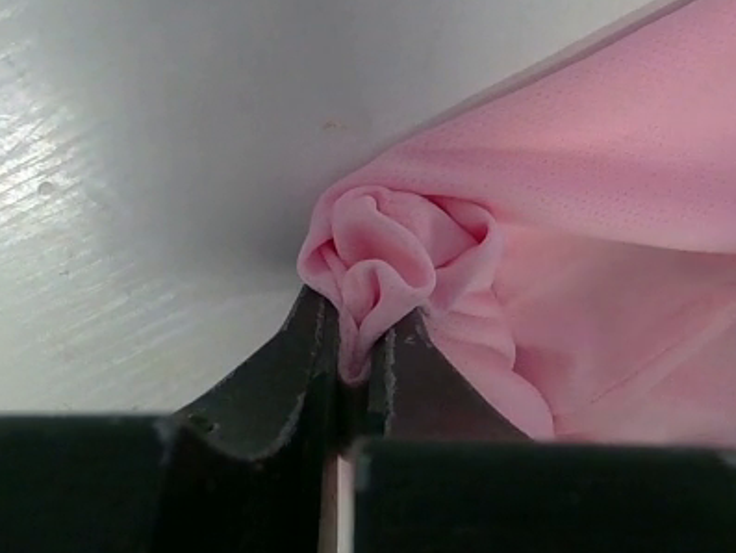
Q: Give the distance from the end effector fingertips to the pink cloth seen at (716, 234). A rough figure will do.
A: 8 cm
